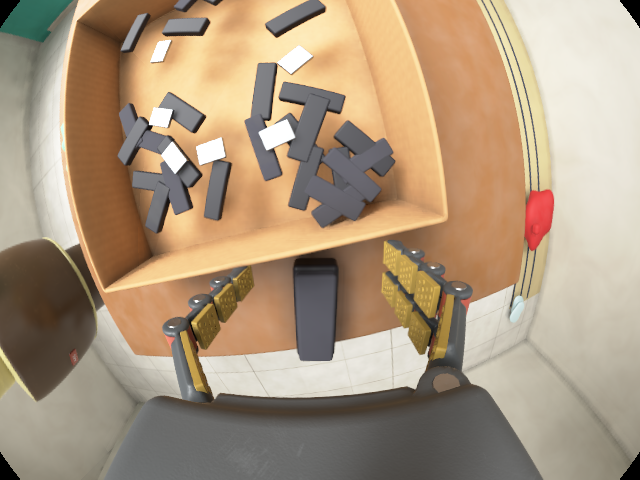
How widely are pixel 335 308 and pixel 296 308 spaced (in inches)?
1.74

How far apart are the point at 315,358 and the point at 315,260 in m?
0.130

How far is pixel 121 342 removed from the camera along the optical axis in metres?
1.256

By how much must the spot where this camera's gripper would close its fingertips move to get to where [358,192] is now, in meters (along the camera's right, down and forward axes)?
(0.037, -0.067, 0.022)

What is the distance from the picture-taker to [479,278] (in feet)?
0.983

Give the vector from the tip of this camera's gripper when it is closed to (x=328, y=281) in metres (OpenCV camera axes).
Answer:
(0.014, 0.017, 0.074)

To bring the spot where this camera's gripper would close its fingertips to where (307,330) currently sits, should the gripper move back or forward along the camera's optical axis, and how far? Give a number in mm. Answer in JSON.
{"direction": "forward", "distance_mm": 92}

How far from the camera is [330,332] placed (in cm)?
26.1

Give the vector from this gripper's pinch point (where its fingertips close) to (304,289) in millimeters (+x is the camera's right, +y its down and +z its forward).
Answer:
(-12, 26, 76)

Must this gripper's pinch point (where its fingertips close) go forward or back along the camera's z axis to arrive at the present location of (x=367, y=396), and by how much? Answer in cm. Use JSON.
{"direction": "back", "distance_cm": 11.9}

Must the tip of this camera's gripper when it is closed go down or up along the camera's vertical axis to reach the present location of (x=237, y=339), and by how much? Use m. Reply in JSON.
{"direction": "down", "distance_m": 0.124}

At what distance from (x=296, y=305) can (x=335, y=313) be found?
5.2 centimetres

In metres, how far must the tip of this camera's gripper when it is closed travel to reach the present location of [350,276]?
0.130

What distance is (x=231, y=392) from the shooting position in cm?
138.2

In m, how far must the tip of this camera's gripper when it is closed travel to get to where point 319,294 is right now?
0.084

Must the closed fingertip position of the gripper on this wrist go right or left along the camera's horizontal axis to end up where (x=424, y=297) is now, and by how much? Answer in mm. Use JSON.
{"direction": "right", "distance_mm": 57}

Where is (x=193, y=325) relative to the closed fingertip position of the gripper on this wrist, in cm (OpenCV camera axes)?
(-5.8, 1.5, -7.0)

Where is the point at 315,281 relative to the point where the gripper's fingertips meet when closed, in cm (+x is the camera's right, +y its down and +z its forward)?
(0.0, 1.6, 7.3)

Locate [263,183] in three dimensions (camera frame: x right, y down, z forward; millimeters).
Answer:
(-62, -62, 245)

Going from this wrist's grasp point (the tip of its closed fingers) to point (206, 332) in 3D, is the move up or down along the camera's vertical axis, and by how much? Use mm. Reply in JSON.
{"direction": "down", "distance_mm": 21}
